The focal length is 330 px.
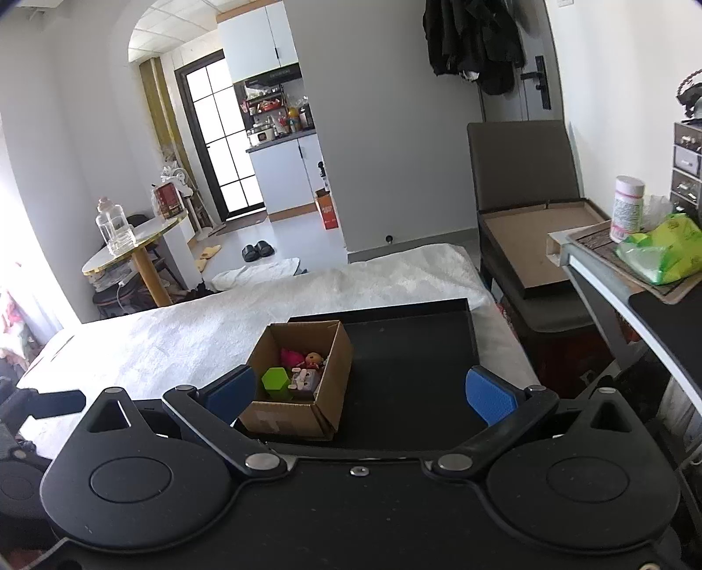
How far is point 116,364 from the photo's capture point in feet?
2.449

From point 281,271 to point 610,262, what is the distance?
1.824 meters

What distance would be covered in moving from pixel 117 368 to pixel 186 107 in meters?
2.978

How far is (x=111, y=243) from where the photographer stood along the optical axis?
0.901m

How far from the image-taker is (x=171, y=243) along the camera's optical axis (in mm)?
1782

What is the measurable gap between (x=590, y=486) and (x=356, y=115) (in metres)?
1.695

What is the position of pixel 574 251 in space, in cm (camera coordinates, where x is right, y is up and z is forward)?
(27.3, 4.7, 35.2)

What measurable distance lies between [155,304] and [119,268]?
1.068 feet

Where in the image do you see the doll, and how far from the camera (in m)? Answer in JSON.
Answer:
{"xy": [313, 361], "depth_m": 0.569}

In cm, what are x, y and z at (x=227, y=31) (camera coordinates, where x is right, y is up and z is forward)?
(-114.7, 220.8, 197.4)

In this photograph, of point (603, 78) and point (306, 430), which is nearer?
point (306, 430)

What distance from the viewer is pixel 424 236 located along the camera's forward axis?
1843mm

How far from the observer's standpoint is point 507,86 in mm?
1050

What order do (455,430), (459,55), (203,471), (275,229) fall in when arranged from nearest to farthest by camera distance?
(203,471)
(455,430)
(459,55)
(275,229)

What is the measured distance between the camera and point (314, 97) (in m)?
1.414

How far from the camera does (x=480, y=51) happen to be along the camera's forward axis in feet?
3.127

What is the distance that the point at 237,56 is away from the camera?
2.136 metres

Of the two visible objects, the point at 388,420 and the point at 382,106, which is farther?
the point at 382,106

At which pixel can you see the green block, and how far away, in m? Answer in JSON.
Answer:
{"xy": [276, 379], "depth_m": 0.516}
